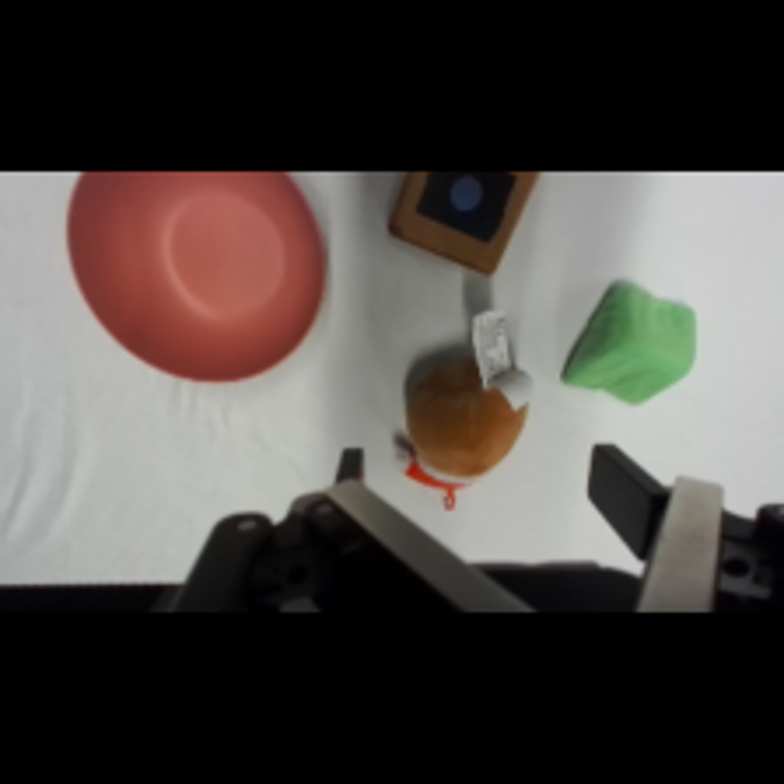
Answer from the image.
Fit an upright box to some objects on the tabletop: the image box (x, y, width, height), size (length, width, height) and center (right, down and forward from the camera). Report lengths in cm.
1. green block: [564, 284, 132, 122], [9.1, 7.4, 5.4], [19.6, -3.7, 35.1] cm
2. red bowl: [70, 172, 256, 210], [16.5, 14.8, 5.4], [-13.3, -8.8, 32.3] cm

